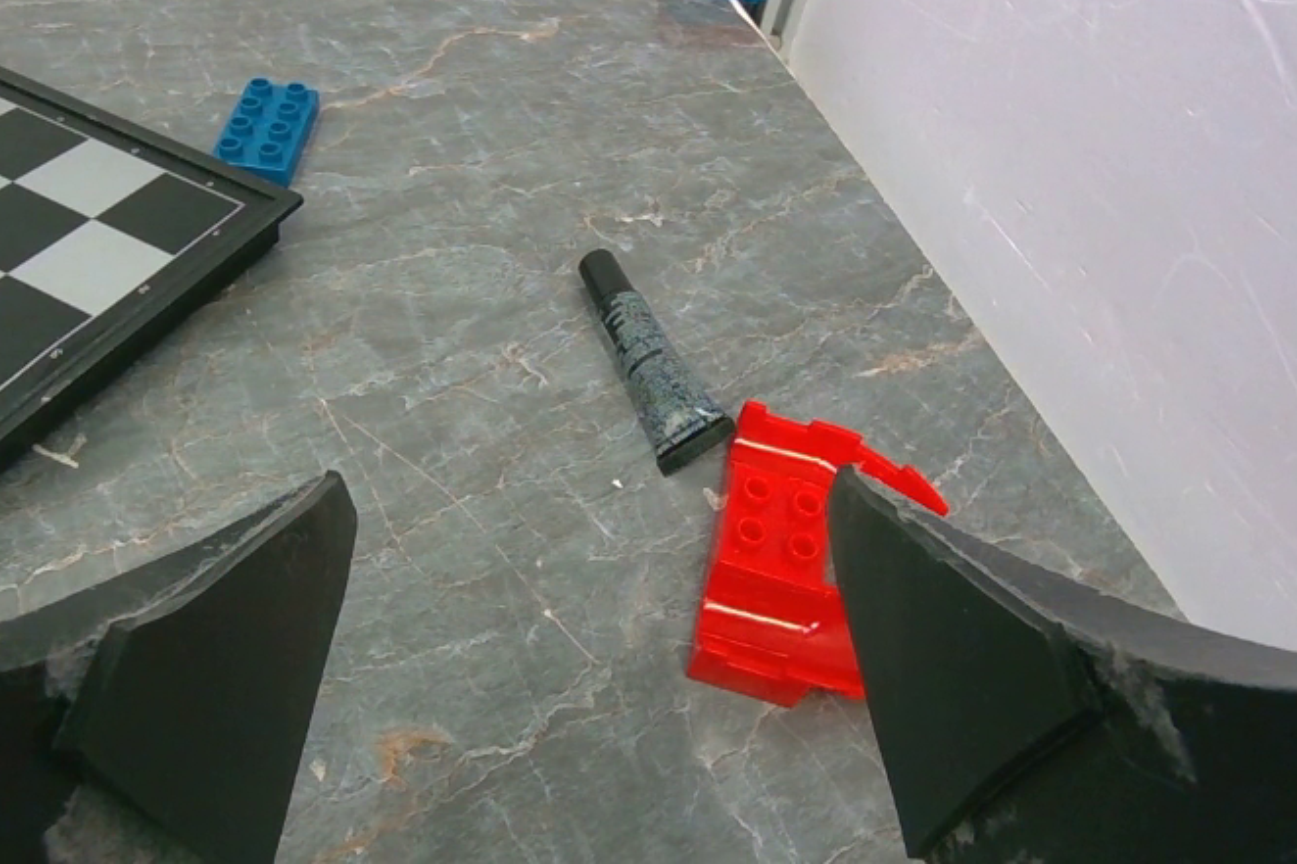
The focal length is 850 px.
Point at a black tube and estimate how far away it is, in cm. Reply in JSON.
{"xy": [684, 422], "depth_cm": 28.6}
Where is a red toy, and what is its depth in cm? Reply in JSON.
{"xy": [770, 627], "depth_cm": 24.3}
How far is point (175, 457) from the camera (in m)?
0.261
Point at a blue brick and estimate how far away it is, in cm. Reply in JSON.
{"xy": [269, 124], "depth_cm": 36.5}
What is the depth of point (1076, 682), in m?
0.073
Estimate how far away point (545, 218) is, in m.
0.367
